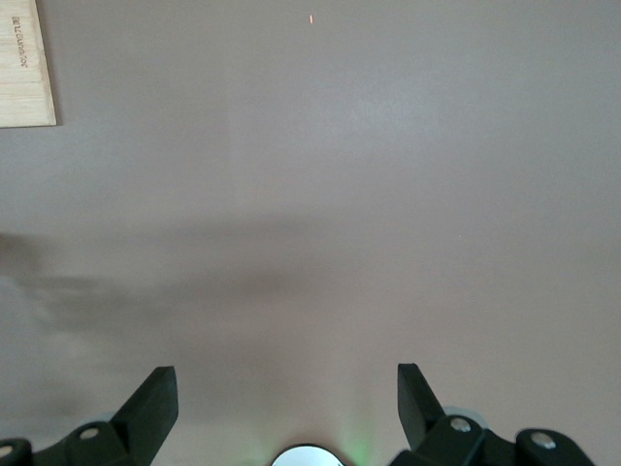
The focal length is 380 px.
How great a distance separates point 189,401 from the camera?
0.698 m

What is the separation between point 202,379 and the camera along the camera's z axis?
68.8 centimetres

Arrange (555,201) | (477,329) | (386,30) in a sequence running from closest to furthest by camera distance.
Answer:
(386,30) → (555,201) → (477,329)

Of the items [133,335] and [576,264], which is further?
[133,335]

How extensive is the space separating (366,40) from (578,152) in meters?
0.381

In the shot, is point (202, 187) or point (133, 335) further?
point (133, 335)

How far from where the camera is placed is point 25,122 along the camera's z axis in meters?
0.603

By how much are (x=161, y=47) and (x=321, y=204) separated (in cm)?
35.1

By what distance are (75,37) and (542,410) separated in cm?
101.7

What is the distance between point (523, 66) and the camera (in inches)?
22.47

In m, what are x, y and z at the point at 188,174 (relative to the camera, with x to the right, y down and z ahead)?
(-0.204, -0.099, 0.617)

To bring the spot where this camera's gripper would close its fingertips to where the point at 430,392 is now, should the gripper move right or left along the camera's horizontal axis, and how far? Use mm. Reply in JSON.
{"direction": "right", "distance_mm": 49}

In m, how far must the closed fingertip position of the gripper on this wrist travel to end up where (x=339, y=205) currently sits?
0.472

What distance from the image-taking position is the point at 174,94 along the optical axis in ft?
1.947

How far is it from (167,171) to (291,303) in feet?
0.998

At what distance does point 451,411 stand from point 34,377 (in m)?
0.778

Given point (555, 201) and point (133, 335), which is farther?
point (133, 335)

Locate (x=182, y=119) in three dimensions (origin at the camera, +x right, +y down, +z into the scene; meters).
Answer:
(-0.209, -0.184, 0.600)

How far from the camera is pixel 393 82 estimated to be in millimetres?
581

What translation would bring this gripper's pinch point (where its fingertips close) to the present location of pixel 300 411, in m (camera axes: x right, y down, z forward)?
(-0.013, 0.269, 0.531)

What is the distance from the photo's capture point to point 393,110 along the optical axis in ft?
1.931

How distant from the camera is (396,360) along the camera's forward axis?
26.40 inches

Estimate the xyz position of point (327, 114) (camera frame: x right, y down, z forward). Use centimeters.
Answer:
(2.3, -19.0, 59.3)

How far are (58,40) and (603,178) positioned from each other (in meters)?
0.891

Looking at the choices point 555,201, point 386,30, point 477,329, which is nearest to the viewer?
point 386,30

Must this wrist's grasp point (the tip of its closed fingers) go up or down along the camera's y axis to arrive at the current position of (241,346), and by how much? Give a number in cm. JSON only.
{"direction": "down", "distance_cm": 14.0}

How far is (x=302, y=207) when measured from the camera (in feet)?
2.040
